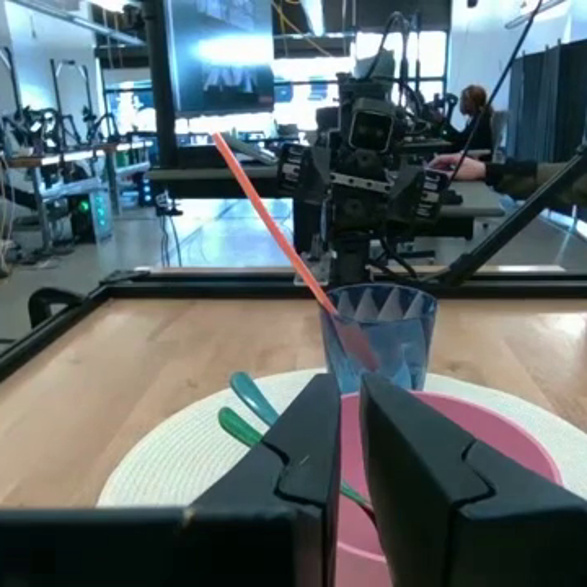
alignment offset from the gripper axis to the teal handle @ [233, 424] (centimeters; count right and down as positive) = (-4.3, 10.2)
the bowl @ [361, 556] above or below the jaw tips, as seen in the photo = below
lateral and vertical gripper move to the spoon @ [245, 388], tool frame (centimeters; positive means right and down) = (-3.9, 9.8)
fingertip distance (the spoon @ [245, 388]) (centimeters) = 20.3
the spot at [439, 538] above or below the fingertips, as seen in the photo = below
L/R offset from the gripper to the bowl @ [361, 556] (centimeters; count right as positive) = 1.7
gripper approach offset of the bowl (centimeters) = 6.9
